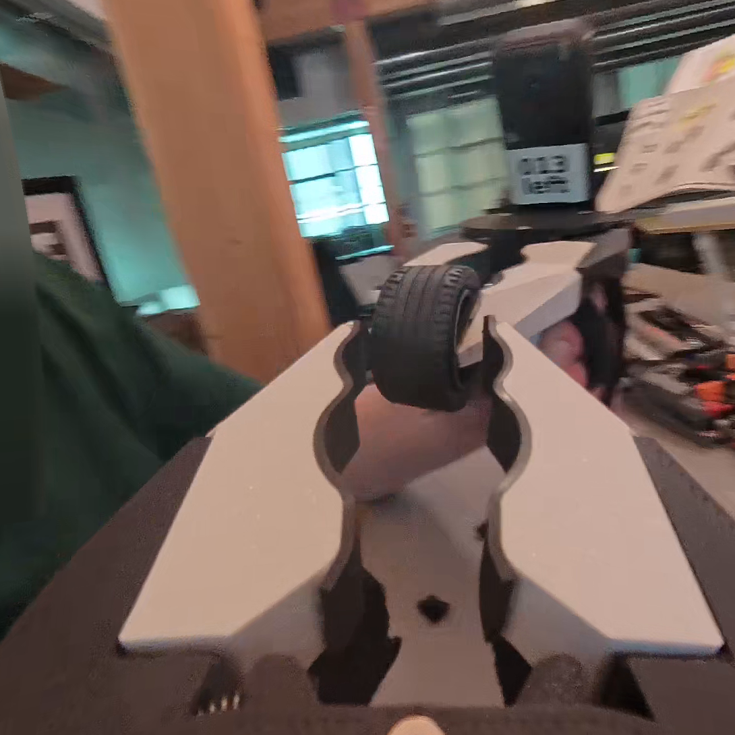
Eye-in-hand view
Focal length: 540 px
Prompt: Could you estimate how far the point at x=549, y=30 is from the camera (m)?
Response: The z-distance from the camera to the point at x=549, y=30 is 0.227 m.

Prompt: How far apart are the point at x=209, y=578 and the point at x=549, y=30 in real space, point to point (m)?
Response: The distance of the point at x=209, y=578 from the point at x=549, y=30 is about 0.252 m.

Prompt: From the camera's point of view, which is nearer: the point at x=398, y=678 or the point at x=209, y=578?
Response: In the depth comparison of the point at x=398, y=678 and the point at x=209, y=578, the closer one is the point at x=209, y=578.

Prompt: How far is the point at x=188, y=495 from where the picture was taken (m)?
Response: Along the camera's viewing axis, the point at x=188, y=495 is 0.084 m out.

